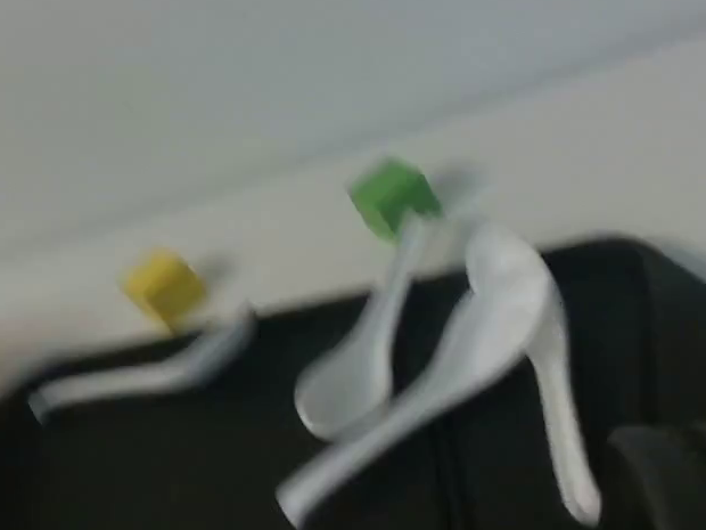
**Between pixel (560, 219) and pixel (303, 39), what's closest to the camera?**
Pixel (560, 219).

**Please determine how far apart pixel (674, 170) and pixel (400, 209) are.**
Approximately 4.9 in.

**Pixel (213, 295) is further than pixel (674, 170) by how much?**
Approximately 3.0 in.

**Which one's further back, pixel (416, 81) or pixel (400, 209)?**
Pixel (416, 81).

